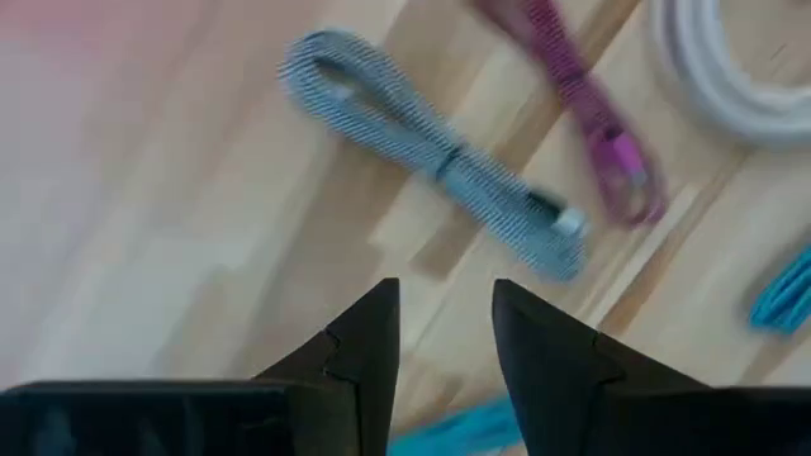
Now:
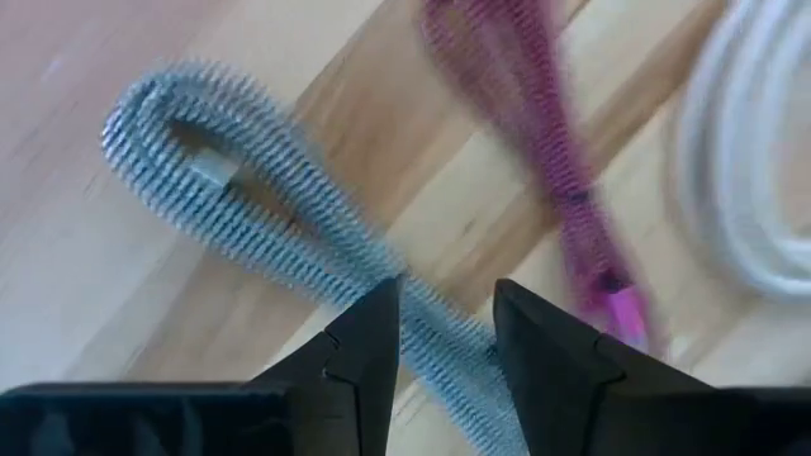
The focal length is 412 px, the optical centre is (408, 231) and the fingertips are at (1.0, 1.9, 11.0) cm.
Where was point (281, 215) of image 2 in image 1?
[383, 113]
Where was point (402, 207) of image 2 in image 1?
[457, 101]
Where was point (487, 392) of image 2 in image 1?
[534, 224]
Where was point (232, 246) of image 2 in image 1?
[356, 134]
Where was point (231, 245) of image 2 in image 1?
[355, 133]
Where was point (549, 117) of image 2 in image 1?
[547, 24]
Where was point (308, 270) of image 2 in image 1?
[404, 144]
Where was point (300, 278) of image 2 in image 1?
[398, 153]
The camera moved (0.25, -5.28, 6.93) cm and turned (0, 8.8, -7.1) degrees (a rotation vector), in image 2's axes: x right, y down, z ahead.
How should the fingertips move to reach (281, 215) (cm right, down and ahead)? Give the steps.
Same point in image 1: (383, 113)
Lens distortion: small
Without the rotation = (383, 113) rotated by (0, -8.8, 7.1) degrees = (334, 105)
Shift in y = 105 - 215 = -110 px
Pixels from centre = 105 - 231 = -126 px
Depth = (focal length * move down - pixels from centre * move ahead) / shift = (412 * (-5.28) - (-126) * 6.93) / (-110) = (-2175.36 - (-873.18)) / (-110) = -1302.18 / (-110) = 11.8 cm
Right of the camera = (x - centre x) * depth / focal length = (281 - 408) * 11.8 / 412 = -3.6 cm
Down from the camera = (y - centre y) * depth / focal length = (215 - 231) * 11.8 / 412 = -0.5 cm
From the fingertips = (right, down, depth) - fingertips = (-3.6, -0.5, 11.8) - (1.0, 1.9, 11.0) = (-4.6, -2.4, 0.8) cm
Is that point where the fingertips would close? no
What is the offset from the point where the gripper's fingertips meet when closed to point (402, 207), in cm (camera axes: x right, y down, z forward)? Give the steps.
Same point in image 1: (457, 101)
Lens distortion: small
Without the rotation = (457, 101) rotated by (0, -8.8, 7.1) degrees = (409, 105)
Shift in y = 105 - 207 = -102 px
Pixels from centre = 105 - 231 = -126 px
Depth = (focal length * move down - pixels from centre * move ahead) / shift = (412 * (-5.28) - (-126) * 6.93) / (-102) = (-2175.36 - (-873.18)) / (-102) = -1302.18 / (-102) = 12.8 cm
Right of the camera = (x - centre x) * depth / focal length = (402 - 408) * 12.8 / 412 = -0.2 cm
Down from the camera = (y - centre y) * depth / focal length = (207 - 231) * 12.8 / 412 = -0.7 cm
From the fingertips = (right, down, depth) - fingertips = (-0.2, -0.7, 12.8) - (1.0, 1.9, 11.0) = (-1.2, -2.6, 1.8) cm
Is that point where the fingertips would close? no
